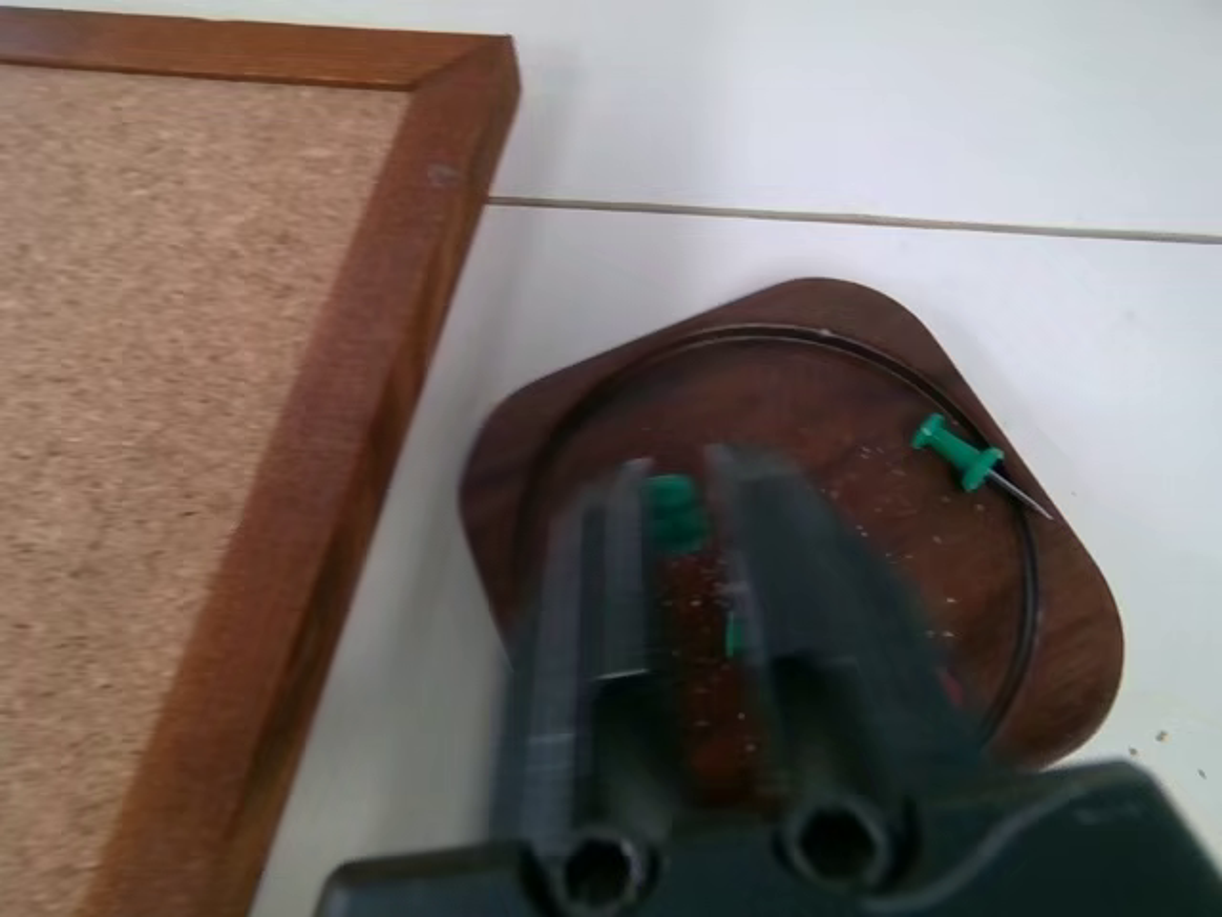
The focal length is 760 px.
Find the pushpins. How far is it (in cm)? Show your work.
Location: (974, 465)
Endpoints: (917, 432), (1034, 498)
Apparent size = √((1034 − 917)² + (498 − 432)²) = 134 px
Physical size ≈ 2.2 cm
Depth = focal length × physical size ÷ apparent size = 760 × 2.2 ÷ 134 = 12.5 cm
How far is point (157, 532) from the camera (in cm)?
12.3
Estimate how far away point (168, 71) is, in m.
0.17
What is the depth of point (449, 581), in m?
0.13
